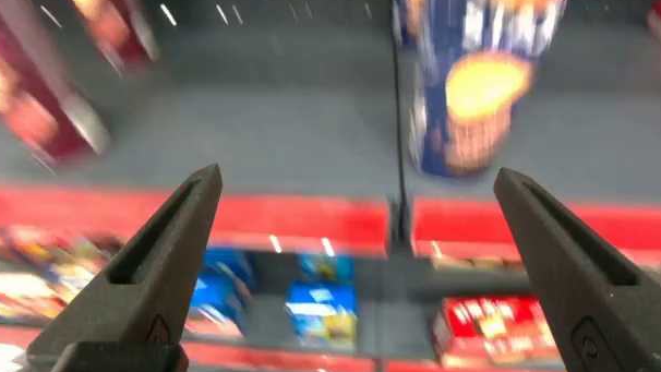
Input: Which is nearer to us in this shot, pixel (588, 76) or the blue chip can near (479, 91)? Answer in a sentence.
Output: When pixel (588, 76) and the blue chip can near (479, 91) are compared by distance to the camera, the closer is the blue chip can near (479, 91).
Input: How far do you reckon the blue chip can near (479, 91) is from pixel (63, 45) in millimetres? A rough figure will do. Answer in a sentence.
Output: Taking depth into account, the blue chip can near (479, 91) and pixel (63, 45) are 590 millimetres apart.
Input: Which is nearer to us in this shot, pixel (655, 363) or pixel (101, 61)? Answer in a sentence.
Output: Weighing pixel (655, 363) against pixel (101, 61) for camera distance, the nearer is pixel (655, 363).
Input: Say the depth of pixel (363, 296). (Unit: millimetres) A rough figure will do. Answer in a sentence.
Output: The camera is separated from pixel (363, 296) by 770 millimetres.
